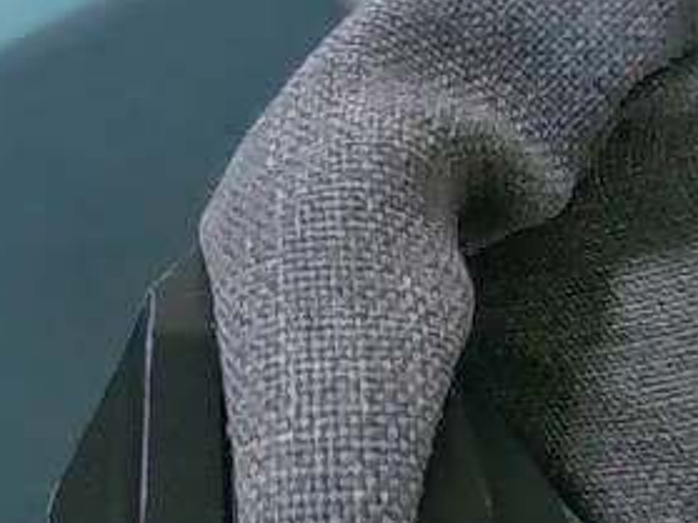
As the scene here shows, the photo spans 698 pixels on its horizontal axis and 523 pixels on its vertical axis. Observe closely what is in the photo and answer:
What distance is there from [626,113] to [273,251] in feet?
0.137

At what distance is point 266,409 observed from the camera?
0.071 meters

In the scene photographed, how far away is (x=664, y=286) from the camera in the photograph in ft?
0.328

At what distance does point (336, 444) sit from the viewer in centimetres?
6.9

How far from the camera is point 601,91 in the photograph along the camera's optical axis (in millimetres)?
95

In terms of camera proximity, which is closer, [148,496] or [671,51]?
[148,496]

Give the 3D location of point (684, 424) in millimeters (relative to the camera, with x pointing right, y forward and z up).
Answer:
(28, 95, -14)

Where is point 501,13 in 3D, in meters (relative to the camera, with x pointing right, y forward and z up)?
(0.013, 0.092, 0.022)

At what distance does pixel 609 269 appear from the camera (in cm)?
10.2

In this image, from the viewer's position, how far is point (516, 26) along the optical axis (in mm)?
93

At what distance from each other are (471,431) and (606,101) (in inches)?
1.39

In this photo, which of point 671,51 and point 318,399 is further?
point 671,51

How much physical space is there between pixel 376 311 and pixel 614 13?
1.59 inches

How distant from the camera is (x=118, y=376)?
7.9 cm

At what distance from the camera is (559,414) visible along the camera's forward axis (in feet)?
0.321

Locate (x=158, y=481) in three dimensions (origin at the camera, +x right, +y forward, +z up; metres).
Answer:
(-0.013, 0.070, -0.015)

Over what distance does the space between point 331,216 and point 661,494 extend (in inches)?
1.56

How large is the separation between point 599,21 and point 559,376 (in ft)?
0.107

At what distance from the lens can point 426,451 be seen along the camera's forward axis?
72 mm

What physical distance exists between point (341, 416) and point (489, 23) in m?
0.040
